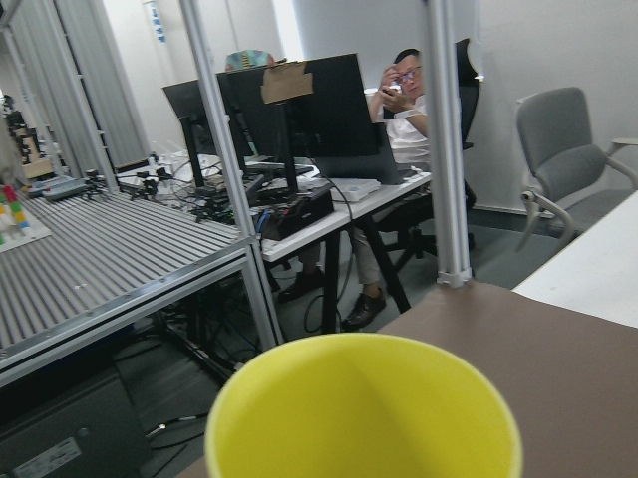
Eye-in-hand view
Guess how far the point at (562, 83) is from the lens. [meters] 2.310m
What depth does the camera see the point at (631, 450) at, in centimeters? 40.8cm
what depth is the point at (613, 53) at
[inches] 83.7in
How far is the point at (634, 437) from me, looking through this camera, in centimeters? 42.0cm
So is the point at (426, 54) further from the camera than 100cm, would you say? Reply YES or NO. NO
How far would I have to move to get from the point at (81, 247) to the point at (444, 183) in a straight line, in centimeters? 112.5cm
